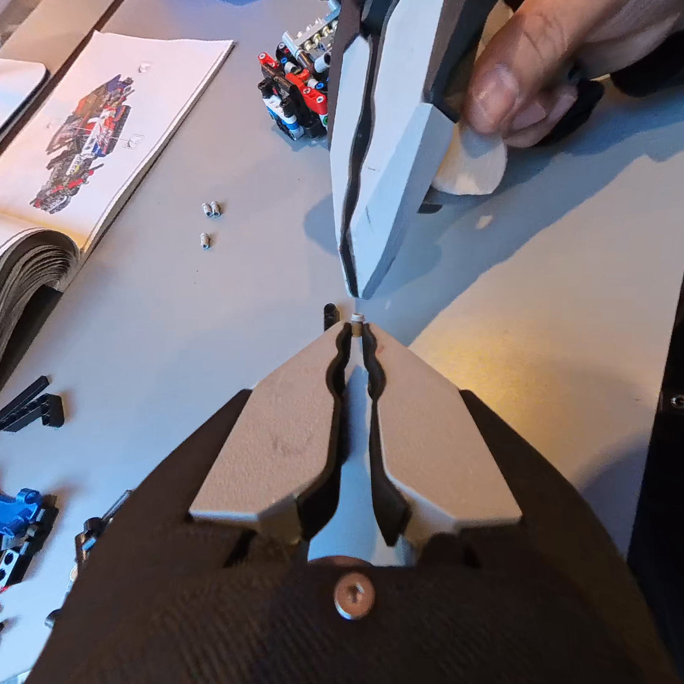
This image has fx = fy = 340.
Prompt: depth from camera for point (446, 399)
Use inches. Reply in plain English.
Response: Estimated at 3.5 inches.

Prompt: depth from camera for point (567, 247)
Use inches. Reply in plain English.
Response: Estimated at 6.9 inches.

Prompt: depth from camera for point (547, 421)
Use inches. Reply in plain English.
Response: Estimated at 5.8 inches.

Prompt: depth from camera for point (668, 31)
Use inches. Reply in plain English.
Response: Estimated at 5.6 inches.

Prompt: depth from camera for point (295, 641)
Use inches. Reply in plain English.
Response: Estimated at 1.7 inches.

Prompt: depth from camera for point (92, 66)
Use inches. Reply in plain English.
Response: Estimated at 15.3 inches.

Prompt: Looking at this photo, what's the depth of point (609, 210), in inches? Reply in plain English.
Response: Roughly 6.9 inches.

Prompt: how far between point (668, 31) and point (567, 247)
Use inches. Reply in plain English.
Response: Looks like 3.5 inches.

